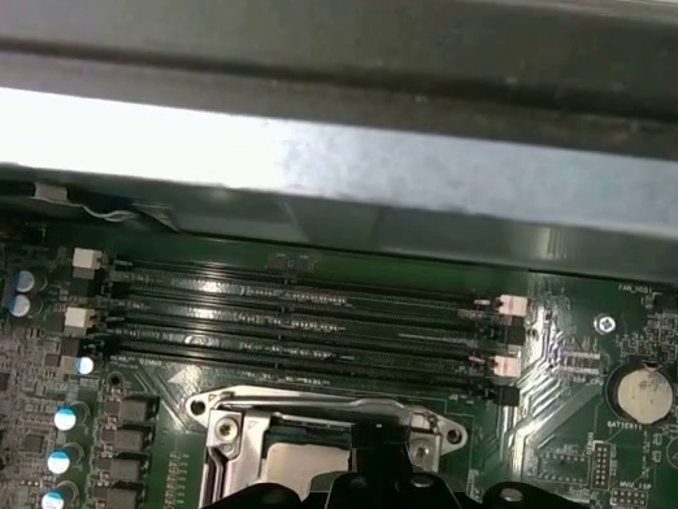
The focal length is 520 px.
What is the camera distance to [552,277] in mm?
190

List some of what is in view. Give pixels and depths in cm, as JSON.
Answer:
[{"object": "grey case wall", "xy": [326, 181], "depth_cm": 4.4}, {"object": "cpu cover", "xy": [326, 412], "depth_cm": 18.6}]

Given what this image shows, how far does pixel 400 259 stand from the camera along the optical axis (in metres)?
0.191

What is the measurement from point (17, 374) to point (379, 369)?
134 millimetres

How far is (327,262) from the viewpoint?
0.627 ft

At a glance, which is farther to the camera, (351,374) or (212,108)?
(351,374)

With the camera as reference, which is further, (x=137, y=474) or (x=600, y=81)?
(x=137, y=474)

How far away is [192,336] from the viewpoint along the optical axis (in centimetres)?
19.0

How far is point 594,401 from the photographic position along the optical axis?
18.7 cm

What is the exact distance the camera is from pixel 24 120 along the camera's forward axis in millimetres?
45

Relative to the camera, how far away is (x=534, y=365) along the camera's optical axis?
0.618 ft

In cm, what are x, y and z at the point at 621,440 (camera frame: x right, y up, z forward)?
(10.4, -6.8, 18.6)

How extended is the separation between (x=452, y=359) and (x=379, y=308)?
3.2 cm

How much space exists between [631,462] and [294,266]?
14.3 cm

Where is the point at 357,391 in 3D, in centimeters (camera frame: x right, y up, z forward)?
(0.7, -5.0, 18.7)

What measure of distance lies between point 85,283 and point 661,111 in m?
0.176

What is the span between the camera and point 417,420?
18.4 cm
